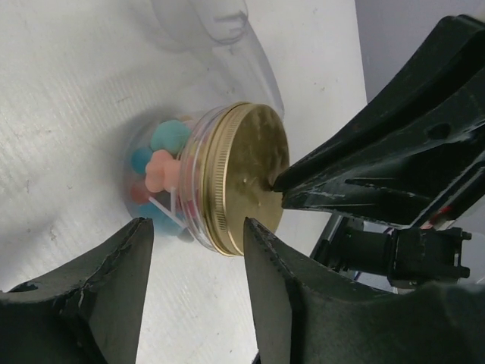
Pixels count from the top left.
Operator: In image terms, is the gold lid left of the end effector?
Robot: No.
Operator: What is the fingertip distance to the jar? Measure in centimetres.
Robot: Measured at the fingertips, my distance to the jar is 3.3 cm.
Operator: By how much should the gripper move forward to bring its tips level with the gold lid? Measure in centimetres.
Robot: The approach depth from the fingertips to the gold lid is about 3.9 cm.
